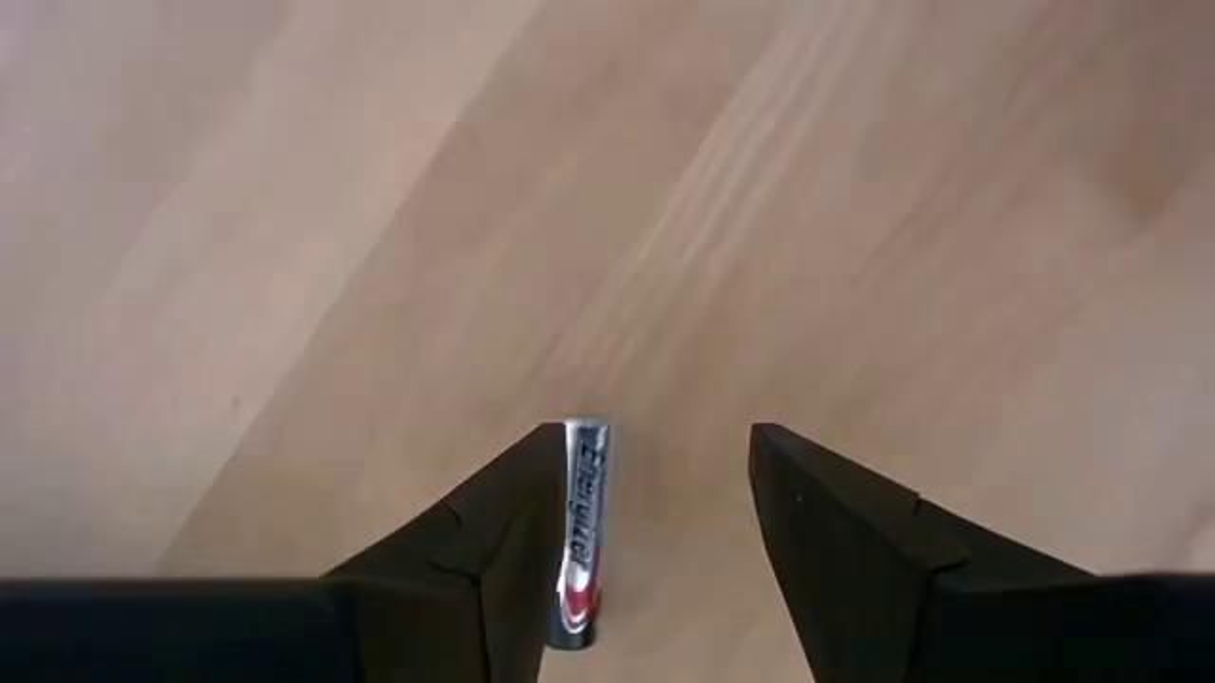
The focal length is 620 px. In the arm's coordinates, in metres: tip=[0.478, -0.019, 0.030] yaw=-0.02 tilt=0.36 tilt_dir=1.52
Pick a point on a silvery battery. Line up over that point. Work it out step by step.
Silvery battery: at (589, 433)
Where the gripper would land: (657, 433)
Error right in the picture ≈ -0.015 m
Error up in the picture ≈ 0.000 m
Picture right, in the arm's axes = (cos(yaw), sin(yaw)) = (cos(-0.02), sin(-0.02)) = (1.000, -0.020)
Picture up, in the arm's axes = (-sin(yaw), cos(yaw)) = (0.020, 1.000)
Move = error right × picture right + error up × picture up = -0.015 × (1.000, -0.020) + 0.000 × (0.020, 1.000) = (-0.015, 0.000) m
Target = tip + move = (0.478, -0.019) + (-0.015, 0.000) = (0.463, -0.019) m
Distance to move = √((-0.015)² + 0.000²) = 0.015 m
Lined up to begin with (within 0.02 m)? 0.015 < 0.02, so yes
